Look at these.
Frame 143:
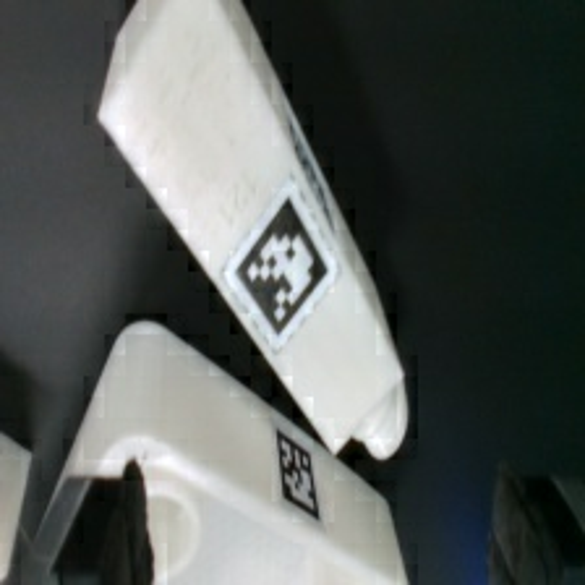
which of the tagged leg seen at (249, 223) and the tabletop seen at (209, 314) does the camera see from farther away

I think the tabletop.

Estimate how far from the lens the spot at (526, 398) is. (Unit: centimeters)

I'd estimate 22.1 centimeters.

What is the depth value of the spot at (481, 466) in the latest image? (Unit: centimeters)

Approximately 23.4 centimeters.

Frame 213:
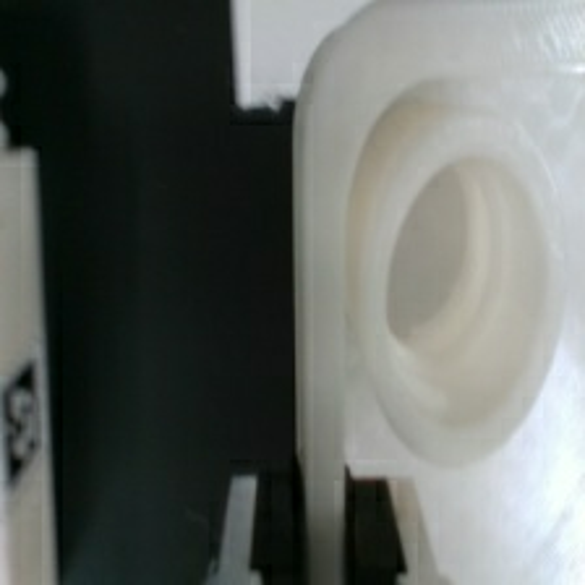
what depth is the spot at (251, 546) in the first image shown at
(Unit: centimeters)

Somewhere near 20.9 centimeters.

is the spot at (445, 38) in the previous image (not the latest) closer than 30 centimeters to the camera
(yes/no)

Yes.

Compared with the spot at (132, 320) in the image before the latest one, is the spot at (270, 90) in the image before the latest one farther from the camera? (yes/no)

No.

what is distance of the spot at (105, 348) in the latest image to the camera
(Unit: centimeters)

15.8 centimeters.

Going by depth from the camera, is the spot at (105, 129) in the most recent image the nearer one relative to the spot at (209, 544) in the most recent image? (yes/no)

Yes.

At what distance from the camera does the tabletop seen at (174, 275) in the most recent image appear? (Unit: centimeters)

The depth is 15.6 centimeters.

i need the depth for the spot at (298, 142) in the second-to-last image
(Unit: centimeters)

It's about 12.4 centimeters away.

